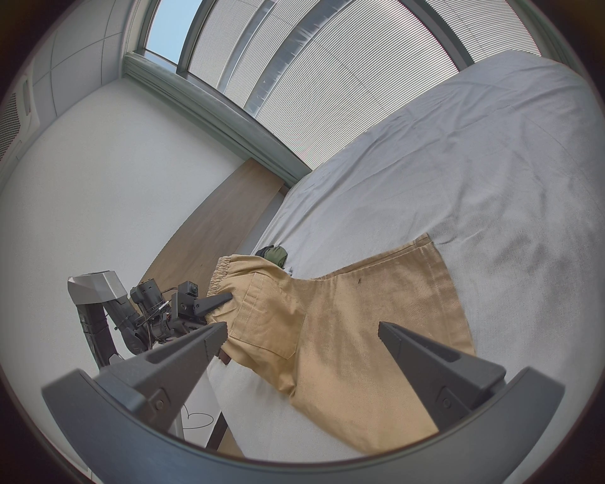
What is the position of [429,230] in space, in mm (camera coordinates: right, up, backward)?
(197, 19, -213)

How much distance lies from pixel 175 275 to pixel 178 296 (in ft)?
2.558

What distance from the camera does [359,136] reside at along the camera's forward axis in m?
0.890

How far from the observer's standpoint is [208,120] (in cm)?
106.3

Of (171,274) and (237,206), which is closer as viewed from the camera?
(171,274)

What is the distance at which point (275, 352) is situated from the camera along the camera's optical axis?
23.6 centimetres

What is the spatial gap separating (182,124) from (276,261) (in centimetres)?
157.7

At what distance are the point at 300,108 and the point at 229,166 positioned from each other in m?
0.742

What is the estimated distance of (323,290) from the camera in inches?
13.00

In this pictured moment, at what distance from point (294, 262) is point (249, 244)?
26.84 inches

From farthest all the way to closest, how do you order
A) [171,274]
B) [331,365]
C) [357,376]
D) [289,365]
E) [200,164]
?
[200,164]
[171,274]
[289,365]
[331,365]
[357,376]

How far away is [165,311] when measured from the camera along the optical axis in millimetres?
243

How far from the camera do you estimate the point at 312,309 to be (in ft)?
1.046

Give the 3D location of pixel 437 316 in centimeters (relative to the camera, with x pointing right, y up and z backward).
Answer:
(15.6, -8.6, -14.3)

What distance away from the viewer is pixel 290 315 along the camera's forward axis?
292 mm

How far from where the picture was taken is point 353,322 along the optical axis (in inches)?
9.26

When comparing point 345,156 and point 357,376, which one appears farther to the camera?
point 345,156

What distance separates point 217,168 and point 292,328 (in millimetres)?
1368

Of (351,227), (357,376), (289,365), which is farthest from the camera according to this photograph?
(351,227)

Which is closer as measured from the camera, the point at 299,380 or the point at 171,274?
the point at 299,380

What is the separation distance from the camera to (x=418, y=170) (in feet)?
0.995

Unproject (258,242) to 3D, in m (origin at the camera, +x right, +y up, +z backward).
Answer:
(-0.286, -0.002, -1.061)

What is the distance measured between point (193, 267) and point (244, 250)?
1.144 ft
